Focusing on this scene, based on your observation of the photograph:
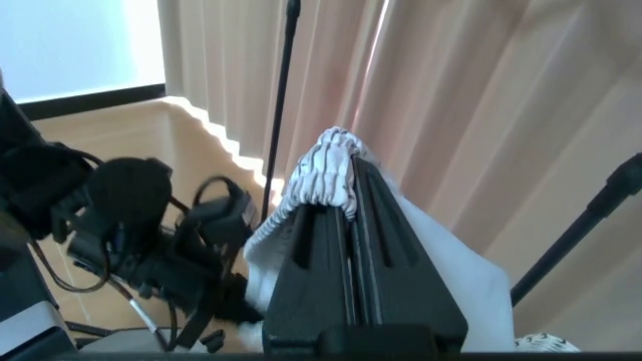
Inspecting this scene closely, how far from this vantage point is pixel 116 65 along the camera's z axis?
178.8cm

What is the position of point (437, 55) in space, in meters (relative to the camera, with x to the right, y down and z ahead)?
(0.279, -0.293, 0.755)

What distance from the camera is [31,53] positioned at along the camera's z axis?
1549 millimetres

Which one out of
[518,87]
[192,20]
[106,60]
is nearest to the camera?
[518,87]

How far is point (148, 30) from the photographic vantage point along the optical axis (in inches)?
69.84

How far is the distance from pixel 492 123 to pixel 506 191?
165mm

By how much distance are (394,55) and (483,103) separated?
23.3cm

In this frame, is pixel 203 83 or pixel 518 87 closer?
pixel 518 87

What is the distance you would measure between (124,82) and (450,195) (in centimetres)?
187.3

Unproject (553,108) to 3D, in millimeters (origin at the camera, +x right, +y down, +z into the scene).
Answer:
(468, -145, 641)

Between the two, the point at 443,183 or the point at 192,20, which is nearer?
the point at 443,183

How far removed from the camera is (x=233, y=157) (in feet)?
4.946

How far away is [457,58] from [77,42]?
1.830 metres

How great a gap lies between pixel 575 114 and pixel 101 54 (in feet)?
6.736

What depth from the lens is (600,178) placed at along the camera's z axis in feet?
2.077

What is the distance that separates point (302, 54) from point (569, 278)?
927 millimetres

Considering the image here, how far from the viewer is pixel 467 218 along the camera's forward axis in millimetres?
865

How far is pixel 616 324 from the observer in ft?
2.401

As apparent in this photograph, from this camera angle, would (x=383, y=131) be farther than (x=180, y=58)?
No

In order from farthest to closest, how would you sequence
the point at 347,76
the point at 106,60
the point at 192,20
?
1. the point at 106,60
2. the point at 192,20
3. the point at 347,76

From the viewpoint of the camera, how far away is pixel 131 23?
1713 millimetres

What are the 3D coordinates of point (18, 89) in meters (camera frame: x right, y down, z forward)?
(-1.477, -0.453, 1.592)

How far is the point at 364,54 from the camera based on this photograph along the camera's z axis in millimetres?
859
